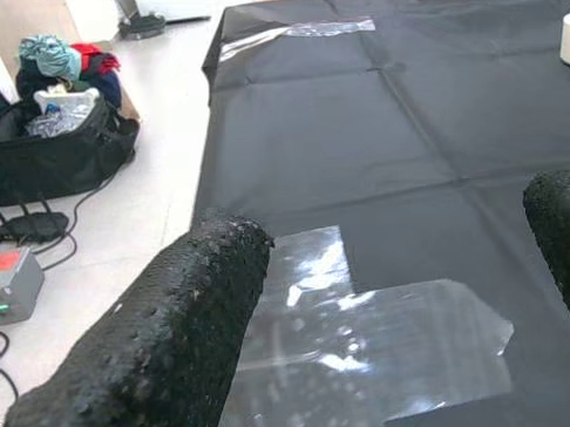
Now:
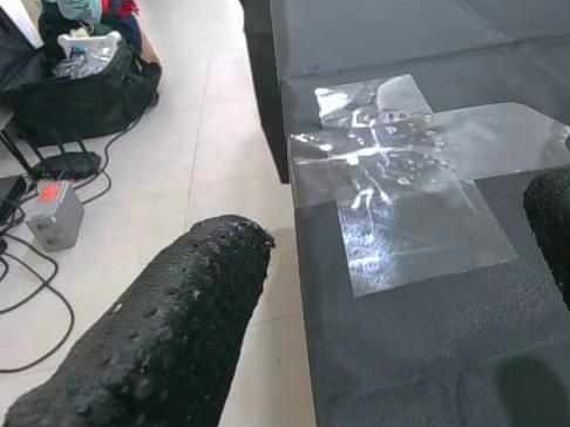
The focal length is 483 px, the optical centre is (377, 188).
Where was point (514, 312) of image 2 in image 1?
out of view
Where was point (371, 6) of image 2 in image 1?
[312, 120]
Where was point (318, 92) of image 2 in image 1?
hidden
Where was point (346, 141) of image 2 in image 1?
hidden
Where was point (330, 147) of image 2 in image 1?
hidden
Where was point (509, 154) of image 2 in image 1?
[433, 371]
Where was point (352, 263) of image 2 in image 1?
out of view
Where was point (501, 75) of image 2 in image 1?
[440, 232]
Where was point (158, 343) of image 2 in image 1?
on the gripper
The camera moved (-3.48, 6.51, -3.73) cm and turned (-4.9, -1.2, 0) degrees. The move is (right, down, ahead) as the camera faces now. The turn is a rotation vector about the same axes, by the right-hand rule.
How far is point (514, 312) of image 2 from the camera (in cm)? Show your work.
Same point in image 1: out of view, so can't triangulate
Depth by eye ≈ 14.8 cm
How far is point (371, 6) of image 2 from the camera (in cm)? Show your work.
Same point in image 1: (312, 120)
Lens distortion: small
Without the rotation = (312, 120) rotated by (4.9, 1.2, 0) degrees = (321, 77)
Parallax in y = 77 − 6 = 71 px
Pixels from centre = 77 − 188 = -111 px
Depth = (focal length × move down − pixels from centre × move ahead) / parallax = (483 × 6.51 − (-111) × (-3.73)) / 71 = (3144.33 − 414.03) / 71 = 2730.3 / 71 = 38.5 cm
